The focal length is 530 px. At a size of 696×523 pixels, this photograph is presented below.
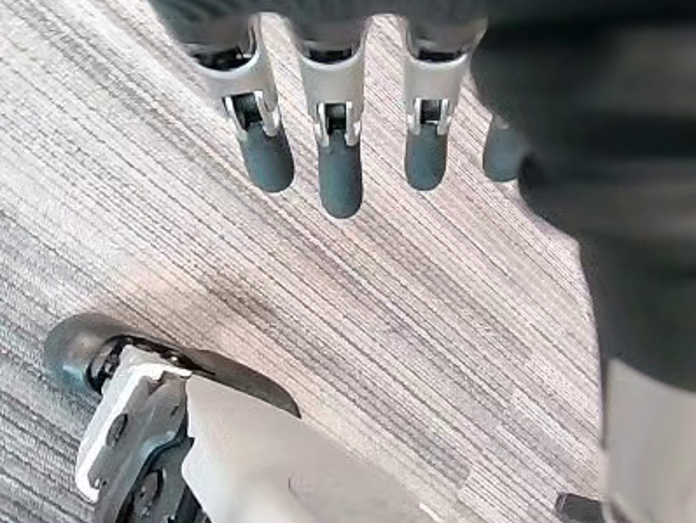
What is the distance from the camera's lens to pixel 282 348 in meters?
0.446

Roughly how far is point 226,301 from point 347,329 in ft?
0.354

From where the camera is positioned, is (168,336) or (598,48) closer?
(598,48)

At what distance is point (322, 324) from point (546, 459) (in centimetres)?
27.1

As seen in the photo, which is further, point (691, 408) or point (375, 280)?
point (375, 280)

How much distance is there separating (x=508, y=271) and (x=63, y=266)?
0.401 meters

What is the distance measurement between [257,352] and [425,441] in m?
0.176

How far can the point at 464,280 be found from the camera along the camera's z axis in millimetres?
517

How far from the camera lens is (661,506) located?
0.048 m

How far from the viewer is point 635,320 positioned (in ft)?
0.201

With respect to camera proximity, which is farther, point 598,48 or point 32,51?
point 32,51

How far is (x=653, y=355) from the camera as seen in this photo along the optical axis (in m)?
0.061

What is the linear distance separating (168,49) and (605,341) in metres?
0.474

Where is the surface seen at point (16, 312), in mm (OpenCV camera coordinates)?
(-243, 38, 392)

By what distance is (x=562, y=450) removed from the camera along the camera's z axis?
0.526 m

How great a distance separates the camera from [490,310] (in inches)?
20.55

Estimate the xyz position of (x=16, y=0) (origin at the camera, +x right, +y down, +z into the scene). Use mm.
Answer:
(-256, -201, 423)

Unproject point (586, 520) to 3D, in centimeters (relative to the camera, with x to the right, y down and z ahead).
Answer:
(22.4, 24.3, 48.0)

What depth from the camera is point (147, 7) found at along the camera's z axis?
1.508 ft

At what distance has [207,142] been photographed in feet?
1.507

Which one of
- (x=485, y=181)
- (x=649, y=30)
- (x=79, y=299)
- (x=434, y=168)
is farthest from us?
(x=485, y=181)

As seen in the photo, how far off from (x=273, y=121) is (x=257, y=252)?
31.1 cm

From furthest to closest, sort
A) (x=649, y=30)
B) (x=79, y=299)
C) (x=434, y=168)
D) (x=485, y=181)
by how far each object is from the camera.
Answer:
(x=485, y=181), (x=79, y=299), (x=434, y=168), (x=649, y=30)
